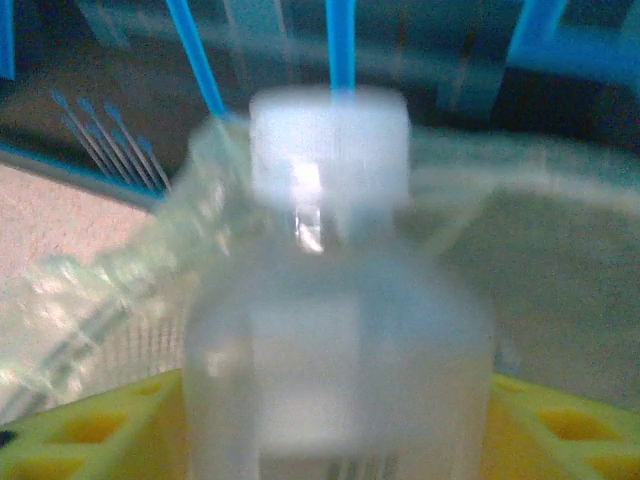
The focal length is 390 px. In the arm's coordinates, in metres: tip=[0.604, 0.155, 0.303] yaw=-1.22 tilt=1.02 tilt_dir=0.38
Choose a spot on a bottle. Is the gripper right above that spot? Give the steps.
Bottle: pixel (341, 362)
Where the gripper would land: (327, 389)
Offset right in the picture ≈ 0.004 m
Offset up in the picture ≈ -0.001 m
Picture right, in the arm's axes = (cos(yaw), sin(yaw)) = (cos(-1.22), sin(-1.22)) = (0.344, -0.939)
Picture up, in the arm's axes = (-sin(yaw), cos(yaw)) = (0.939, 0.344)
Move = offset right * picture right + offset up * picture up = 0.004 * (0.344, -0.939) + (-0.001) * (0.939, 0.344) = (0.000, -0.004) m
New position = tip + move = (0.604, 0.155) + (0.000, -0.004) = (0.604, 0.151) m
Length of the move = sqrt(0.000^2 + (-0.004)^2) = 0.004 m
Lined up (within 0.02 m)? 0.004 < 0.02, so yes
